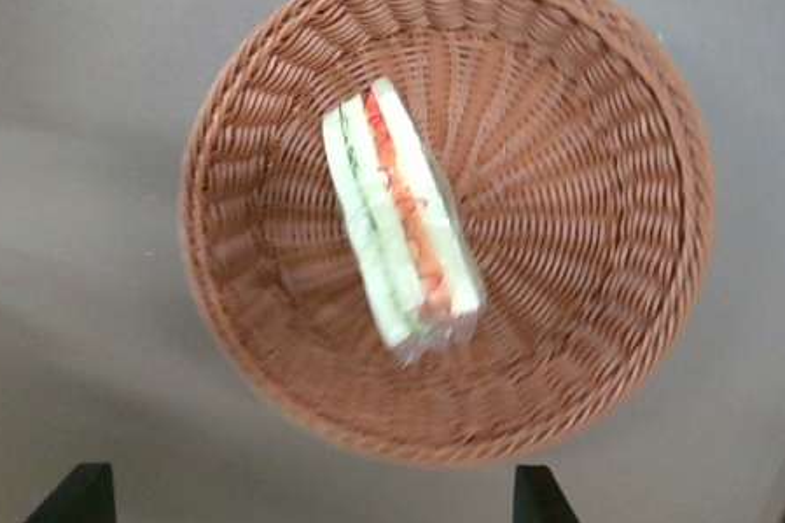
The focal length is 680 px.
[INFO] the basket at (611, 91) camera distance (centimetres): 37.1
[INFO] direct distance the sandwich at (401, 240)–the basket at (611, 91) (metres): 0.149
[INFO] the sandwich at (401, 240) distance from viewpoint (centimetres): 32.9
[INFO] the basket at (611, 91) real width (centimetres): 28.6
